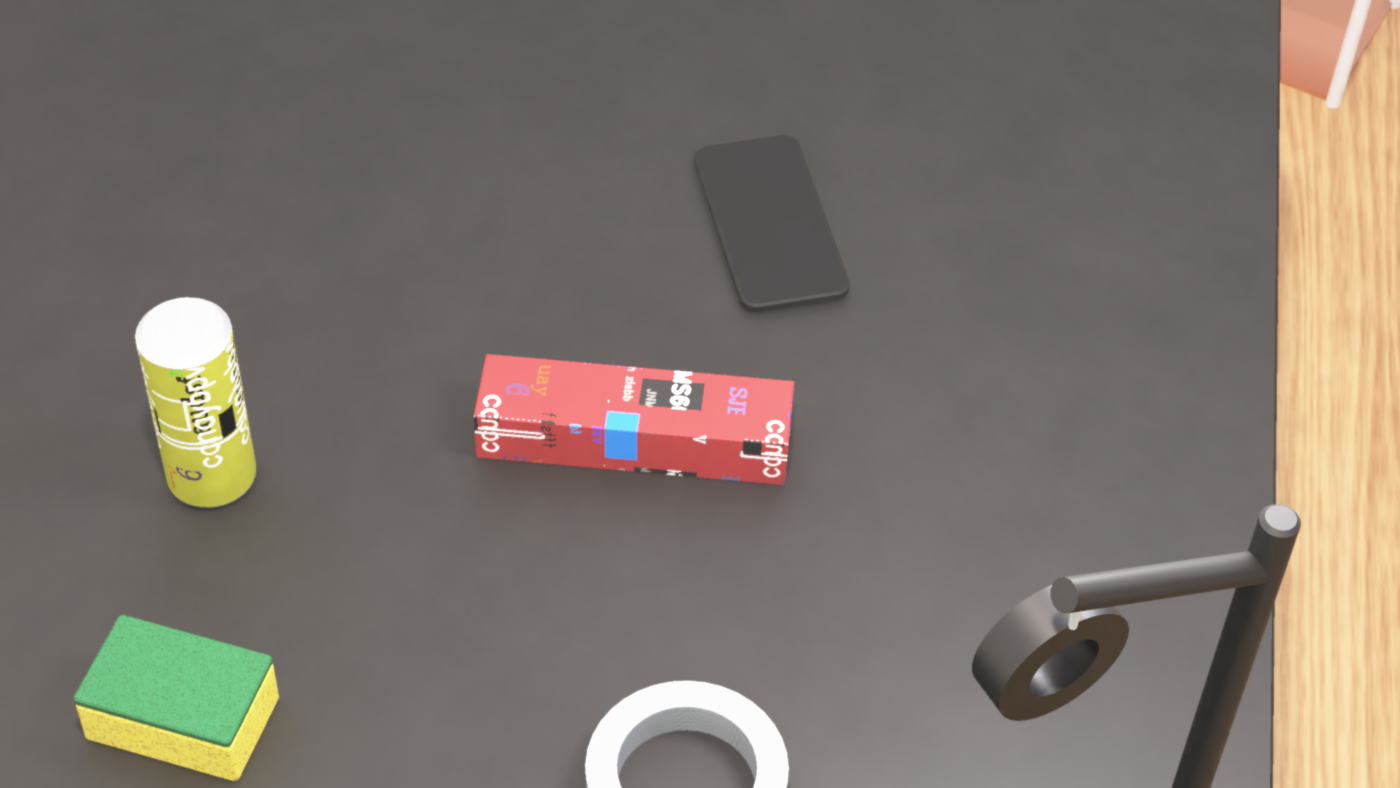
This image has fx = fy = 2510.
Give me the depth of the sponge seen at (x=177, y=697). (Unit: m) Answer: About 1.35 metres.
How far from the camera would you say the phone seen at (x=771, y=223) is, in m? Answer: About 1.64 metres.
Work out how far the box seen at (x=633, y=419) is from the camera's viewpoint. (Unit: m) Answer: About 1.49 metres.
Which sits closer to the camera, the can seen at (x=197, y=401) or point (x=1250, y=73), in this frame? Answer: The can seen at (x=197, y=401).
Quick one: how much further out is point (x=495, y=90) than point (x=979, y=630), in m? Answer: About 0.28 metres.
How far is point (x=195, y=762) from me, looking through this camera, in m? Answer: About 1.36 metres.
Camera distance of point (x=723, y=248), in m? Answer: About 1.63 metres.
